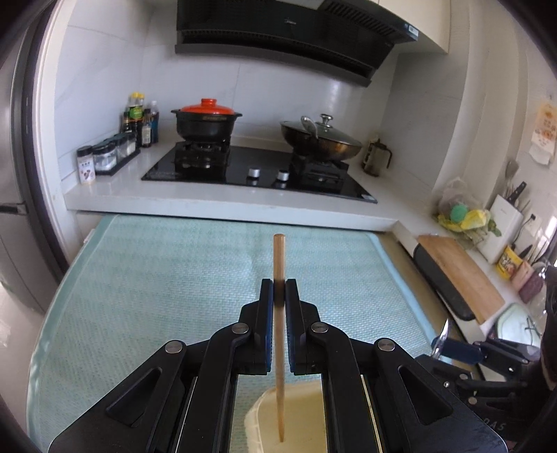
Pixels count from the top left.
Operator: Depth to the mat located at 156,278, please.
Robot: 34 cm
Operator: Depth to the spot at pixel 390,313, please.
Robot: 38 cm
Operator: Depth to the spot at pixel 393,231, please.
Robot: 62 cm
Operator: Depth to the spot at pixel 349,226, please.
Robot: 59 cm
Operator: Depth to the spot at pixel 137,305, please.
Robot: 29 cm
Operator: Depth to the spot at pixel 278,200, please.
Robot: 55 cm
